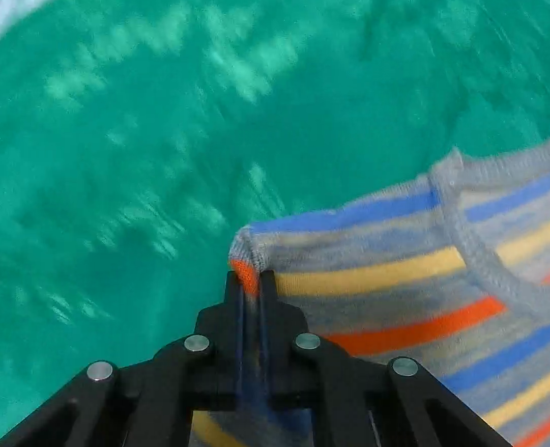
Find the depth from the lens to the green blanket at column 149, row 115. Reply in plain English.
The green blanket at column 149, row 115 has a depth from the camera of 0.177 metres.
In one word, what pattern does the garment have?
Striped
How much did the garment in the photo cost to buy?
The photo can't show what the garment cost, so I can't tell.
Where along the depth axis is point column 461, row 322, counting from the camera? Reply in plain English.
The estimated depth of point column 461, row 322 from the camera is 0.106 metres.
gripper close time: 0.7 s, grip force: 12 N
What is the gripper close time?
The gripper close time is 0.7 s.
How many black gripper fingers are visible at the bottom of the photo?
Two fingers
